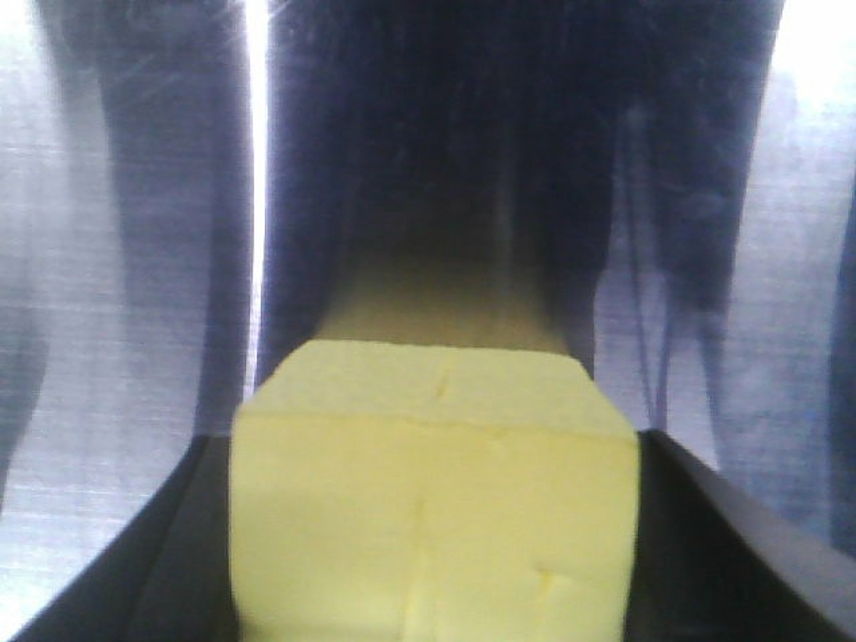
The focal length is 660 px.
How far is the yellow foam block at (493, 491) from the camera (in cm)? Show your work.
Real span ≈ 4.9 cm
Edges: (232, 491), (637, 491)
Span in pixels = 637 - 232 = 405 px
Distance = focal length * real span / span in pixels = 660 * 4.9 / 405 = 8.0 cm
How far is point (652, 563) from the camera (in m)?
0.082
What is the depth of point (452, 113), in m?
0.139
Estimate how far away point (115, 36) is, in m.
0.134
